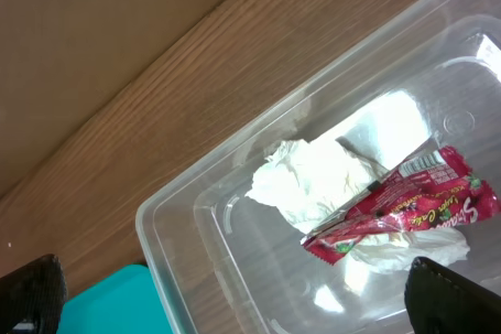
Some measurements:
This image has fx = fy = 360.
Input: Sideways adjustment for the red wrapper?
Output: 13.7 cm right
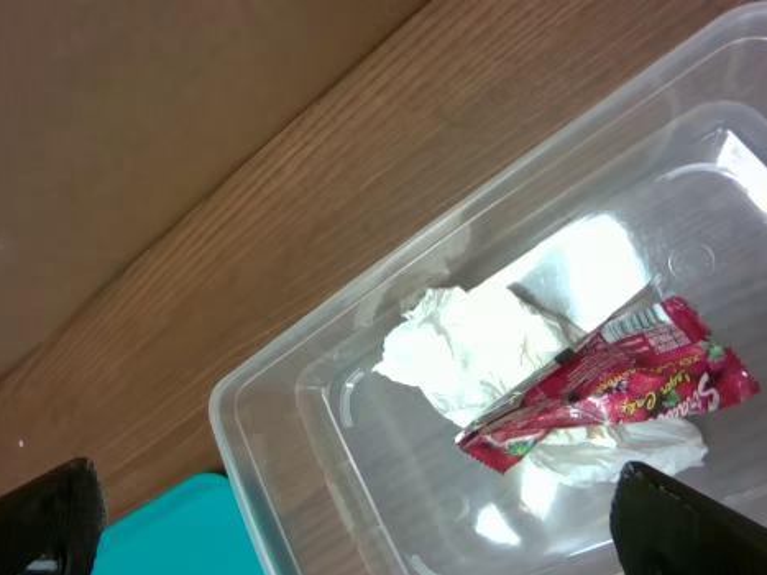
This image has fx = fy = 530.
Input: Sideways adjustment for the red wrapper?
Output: 13.5 cm right
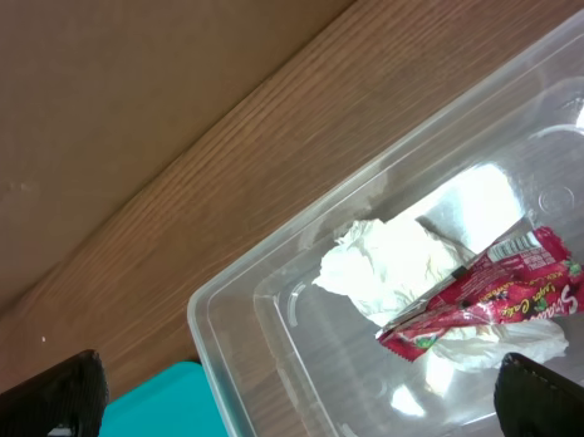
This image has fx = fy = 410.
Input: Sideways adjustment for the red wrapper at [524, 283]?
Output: 13.7 cm right
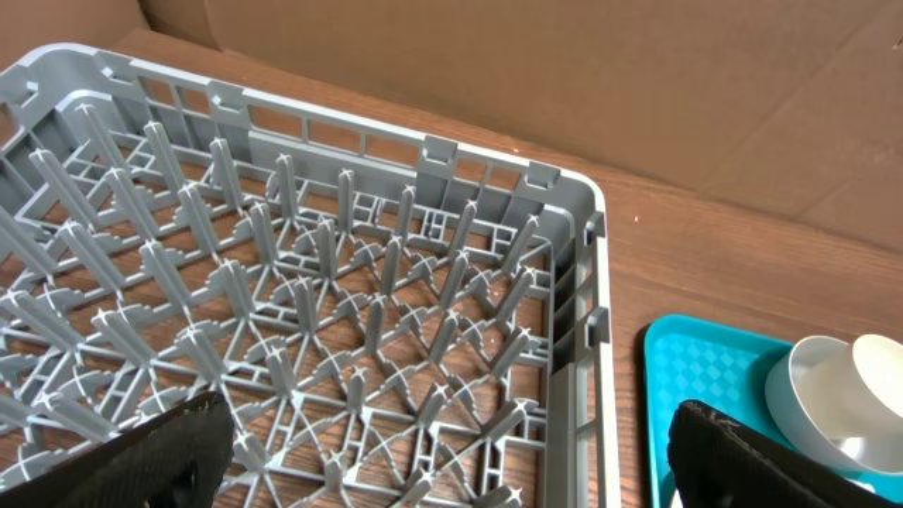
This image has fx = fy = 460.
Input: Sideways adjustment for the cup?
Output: 32.4 cm right
